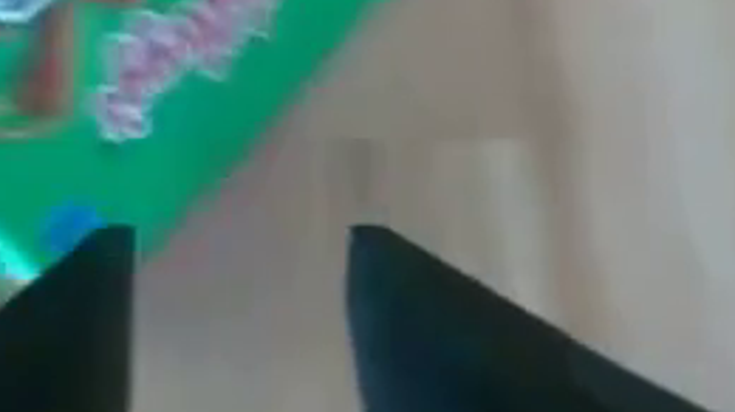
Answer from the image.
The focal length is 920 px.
If I'm looking through this camera, how far away is the spot at pixel (108, 323)?
Answer: 3 inches.
Can you tell how far the spot at pixel (651, 117) is from the camera?
Answer: 8 inches.
Give the depth of the spot at pixel (52, 170) relative to the camera.
Answer: 4 inches.
Give the depth of the spot at pixel (578, 105) relative to the camera.
Answer: 8 inches.
Please report the distance between the lens and the spot at pixel (137, 385).
Answer: 6 inches.
What distance separates the spot at pixel (628, 275) from the camera?
Answer: 7 inches.
